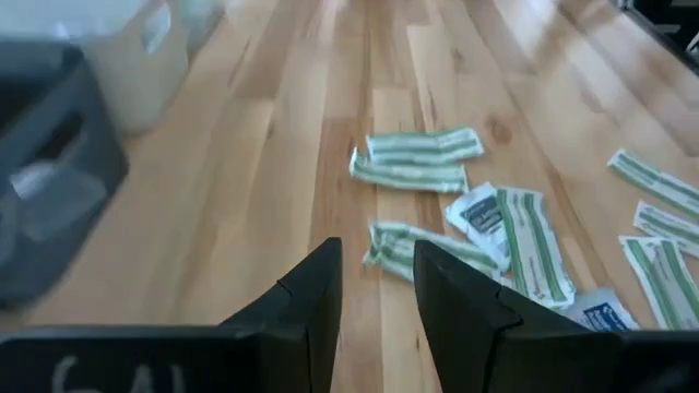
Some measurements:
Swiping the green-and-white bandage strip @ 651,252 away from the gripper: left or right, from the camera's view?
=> Right.
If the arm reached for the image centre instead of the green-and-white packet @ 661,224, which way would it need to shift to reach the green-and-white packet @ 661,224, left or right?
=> Right.
